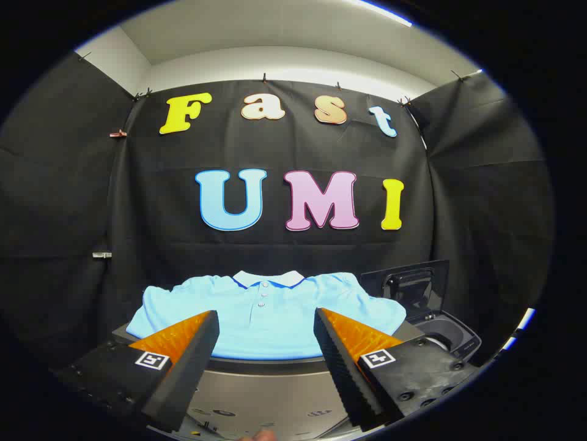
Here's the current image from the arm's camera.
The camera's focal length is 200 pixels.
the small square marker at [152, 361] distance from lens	4.9 cm
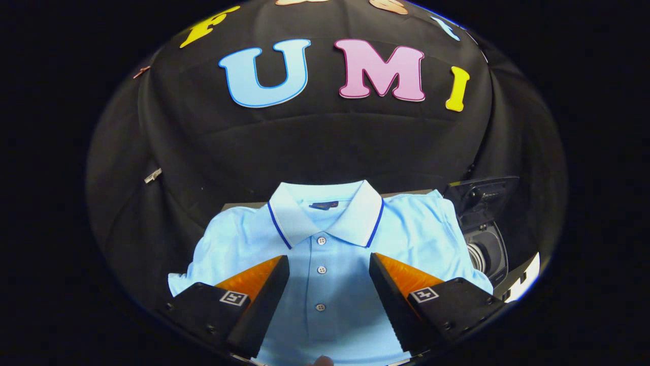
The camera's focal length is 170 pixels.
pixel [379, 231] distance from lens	18.6 cm
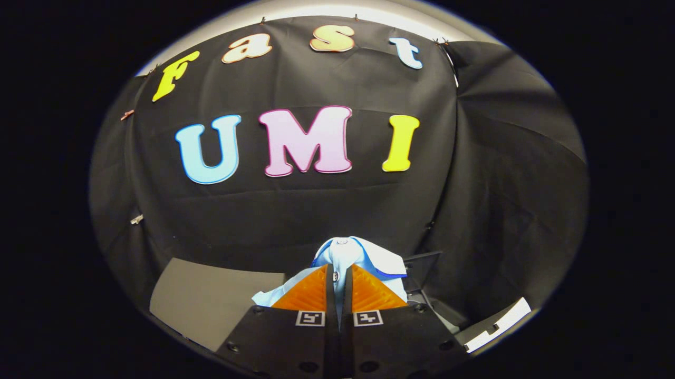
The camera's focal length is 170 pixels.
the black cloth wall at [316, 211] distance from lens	77.3 cm
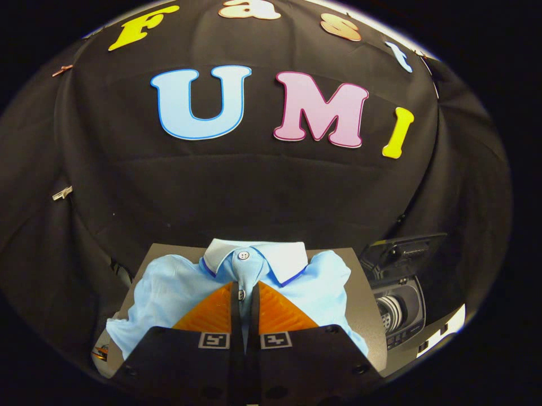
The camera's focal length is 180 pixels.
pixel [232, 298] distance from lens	11.2 cm
